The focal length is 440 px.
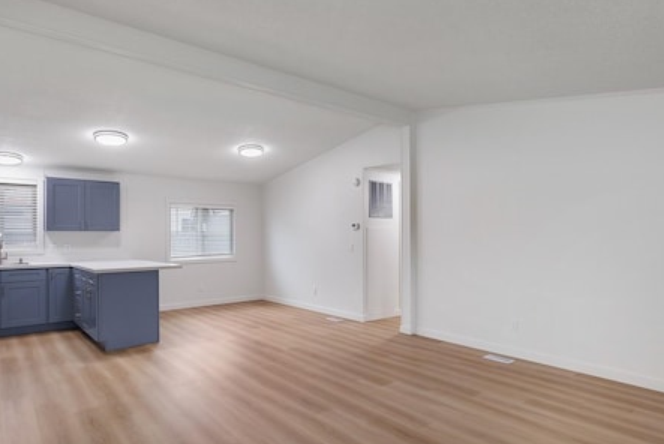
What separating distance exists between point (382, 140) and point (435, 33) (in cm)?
295

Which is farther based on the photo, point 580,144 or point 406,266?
point 406,266

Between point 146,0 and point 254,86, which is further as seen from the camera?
point 254,86

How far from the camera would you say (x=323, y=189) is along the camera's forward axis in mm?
6882

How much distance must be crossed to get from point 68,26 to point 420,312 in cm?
427

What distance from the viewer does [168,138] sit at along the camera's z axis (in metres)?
5.72

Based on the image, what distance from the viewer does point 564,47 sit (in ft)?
9.55

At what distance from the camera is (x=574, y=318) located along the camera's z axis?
149 inches

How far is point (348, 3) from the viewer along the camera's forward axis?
2678mm

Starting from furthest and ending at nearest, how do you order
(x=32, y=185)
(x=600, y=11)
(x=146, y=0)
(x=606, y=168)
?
(x=32, y=185)
(x=606, y=168)
(x=146, y=0)
(x=600, y=11)

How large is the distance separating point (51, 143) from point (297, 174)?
336 centimetres

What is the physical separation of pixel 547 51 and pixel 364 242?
11.7 ft

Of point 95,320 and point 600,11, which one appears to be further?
point 95,320

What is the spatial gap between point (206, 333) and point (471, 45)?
444 cm

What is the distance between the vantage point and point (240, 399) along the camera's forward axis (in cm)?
332

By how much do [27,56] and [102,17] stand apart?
3.01ft

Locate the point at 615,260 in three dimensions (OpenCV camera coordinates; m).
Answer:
(2.43, 0.33, 3.52)

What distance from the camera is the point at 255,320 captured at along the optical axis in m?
6.35

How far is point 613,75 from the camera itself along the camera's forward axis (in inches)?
127

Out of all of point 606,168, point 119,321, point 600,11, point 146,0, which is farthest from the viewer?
point 119,321

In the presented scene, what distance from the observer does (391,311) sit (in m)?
6.43

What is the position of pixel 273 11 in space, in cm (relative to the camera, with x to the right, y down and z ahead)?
(-35, -133, 287)

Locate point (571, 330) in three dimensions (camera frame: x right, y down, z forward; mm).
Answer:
(2223, 1007, 3809)
